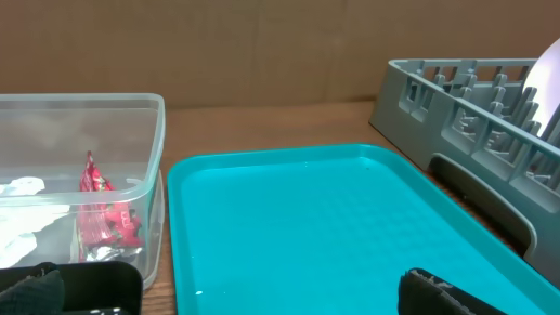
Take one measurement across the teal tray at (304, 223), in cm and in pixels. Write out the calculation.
Physical size ≈ 30.5 cm
Edges: (172, 251), (503, 245)
Size in pixels = √((503 - 172)² + (251 - 245)²) = 331 px
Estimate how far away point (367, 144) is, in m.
0.516
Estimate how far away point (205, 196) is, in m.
0.394
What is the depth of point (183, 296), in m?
0.272
